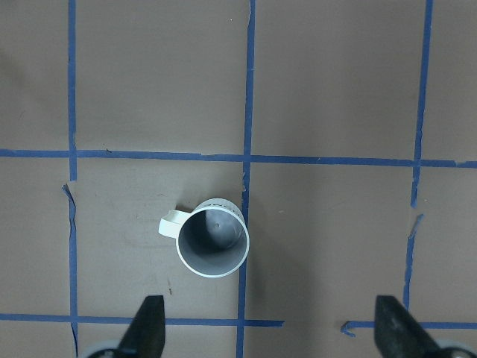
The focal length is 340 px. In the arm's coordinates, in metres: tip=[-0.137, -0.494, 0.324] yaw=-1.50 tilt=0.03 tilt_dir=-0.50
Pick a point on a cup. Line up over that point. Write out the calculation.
Cup: at (211, 234)
Going straight down, the gripper lands at: (245, 202)
Gap right in the image ≈ -0.049 m
Gap up in the image ≈ -0.045 m
Image right, in the arm's axes = (cos(yaw), sin(yaw)) = (cos(-1.50), sin(-1.50)) = (0.071, -0.997)
Image up, in the arm's axes = (-sin(yaw), cos(yaw)) = (0.997, 0.071)
Move = gap right * image right + gap up * image up = -0.049 * (0.071, -0.997) + (-0.045) * (0.997, 0.071) = (-0.048, 0.046) m
New position = tip + move = (-0.137, -0.494) + (-0.048, 0.046) = (-0.185, -0.448) m
Distance to move = sqrt((-0.048)^2 + 0.046^2) = 0.066 m
Lined up before moving (within 0.02 m)? 0.066 >= 0.02, so no
